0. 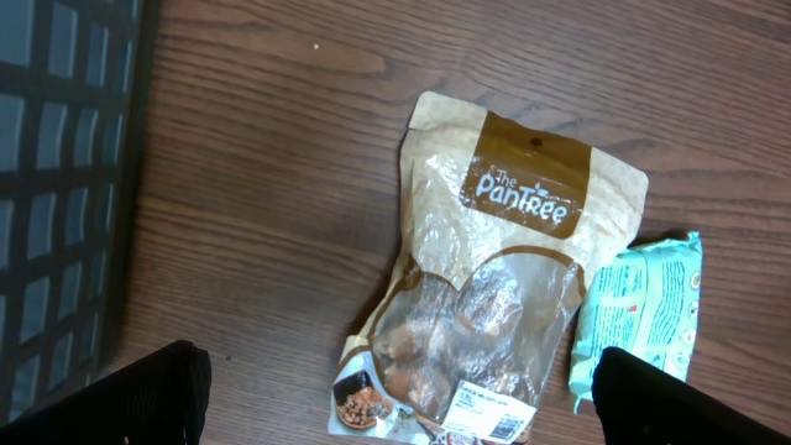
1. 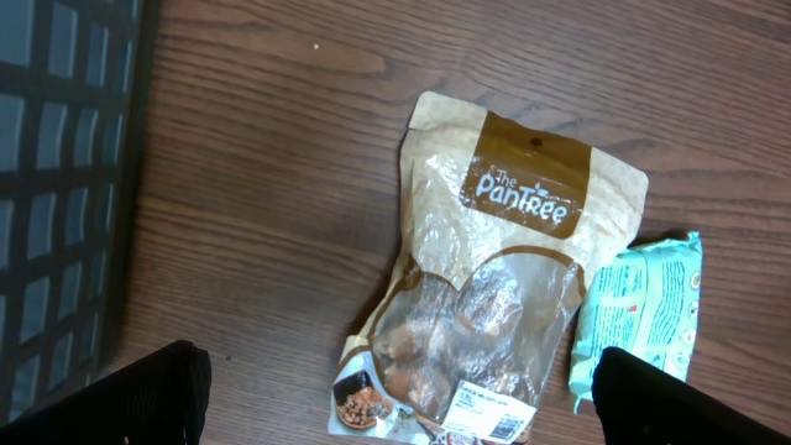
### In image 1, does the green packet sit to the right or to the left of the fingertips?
right

